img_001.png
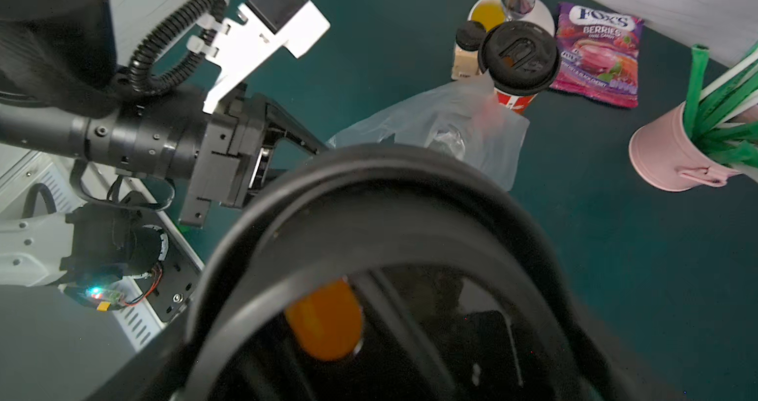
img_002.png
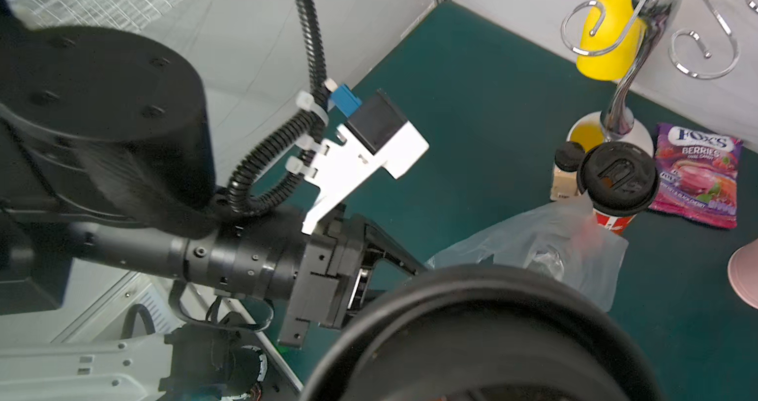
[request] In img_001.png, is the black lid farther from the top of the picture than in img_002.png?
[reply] No
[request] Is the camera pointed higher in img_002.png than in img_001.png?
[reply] Yes
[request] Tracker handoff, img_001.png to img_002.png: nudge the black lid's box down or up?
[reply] Down
